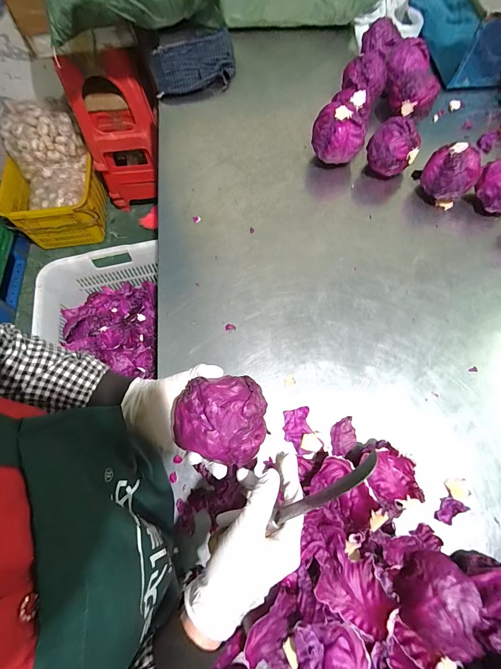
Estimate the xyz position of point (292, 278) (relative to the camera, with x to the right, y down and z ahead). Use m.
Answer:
(0.088, -0.119, 0.615)

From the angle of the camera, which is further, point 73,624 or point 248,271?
point 248,271

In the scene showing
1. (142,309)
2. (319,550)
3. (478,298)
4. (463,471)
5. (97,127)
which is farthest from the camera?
(97,127)

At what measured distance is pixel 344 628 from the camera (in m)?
0.375

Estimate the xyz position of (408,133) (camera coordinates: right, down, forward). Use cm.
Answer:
(33.8, -42.9, 62.4)

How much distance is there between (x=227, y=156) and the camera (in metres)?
0.759

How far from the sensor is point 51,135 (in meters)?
1.438

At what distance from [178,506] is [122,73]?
5.200 feet

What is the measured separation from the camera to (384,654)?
366mm

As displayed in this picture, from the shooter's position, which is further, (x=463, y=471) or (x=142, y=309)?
(x=142, y=309)

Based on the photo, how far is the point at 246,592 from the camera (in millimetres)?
260

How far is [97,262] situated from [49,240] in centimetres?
86.7

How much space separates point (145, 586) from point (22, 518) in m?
0.147

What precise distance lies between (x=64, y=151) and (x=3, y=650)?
1.883 metres

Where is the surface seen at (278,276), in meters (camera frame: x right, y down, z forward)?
(0.059, -0.123, 0.617)

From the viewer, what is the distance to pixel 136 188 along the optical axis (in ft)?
5.270

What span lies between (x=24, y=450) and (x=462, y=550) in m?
0.568

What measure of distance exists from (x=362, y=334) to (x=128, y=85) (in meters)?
1.409

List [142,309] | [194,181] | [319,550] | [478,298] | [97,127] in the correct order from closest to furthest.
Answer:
[319,550] < [478,298] < [194,181] < [142,309] < [97,127]

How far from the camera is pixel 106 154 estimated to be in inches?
56.88

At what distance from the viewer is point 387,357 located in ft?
1.794

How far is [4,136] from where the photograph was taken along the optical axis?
143.5 cm

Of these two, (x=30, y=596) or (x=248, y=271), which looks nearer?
(x=30, y=596)
